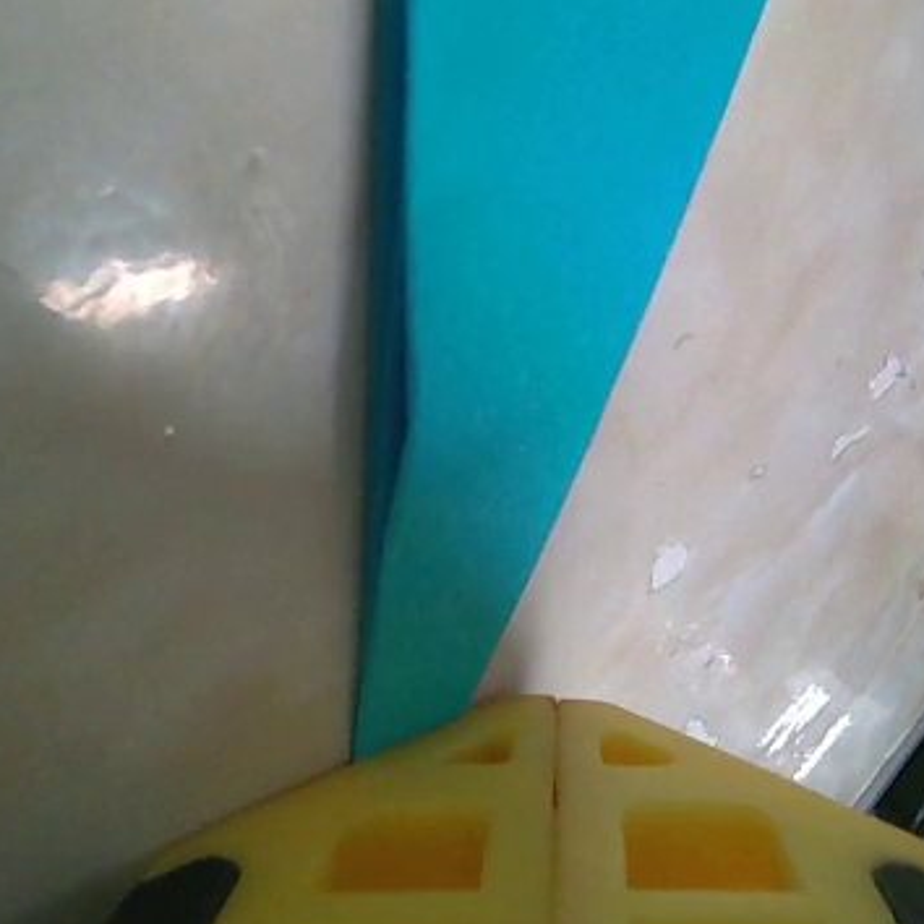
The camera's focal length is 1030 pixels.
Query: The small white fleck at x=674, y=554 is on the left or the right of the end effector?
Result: right
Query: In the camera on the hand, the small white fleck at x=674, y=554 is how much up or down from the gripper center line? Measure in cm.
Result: 0.9 centimeters up
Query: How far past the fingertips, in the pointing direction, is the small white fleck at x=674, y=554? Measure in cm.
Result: ~1.9 centimeters
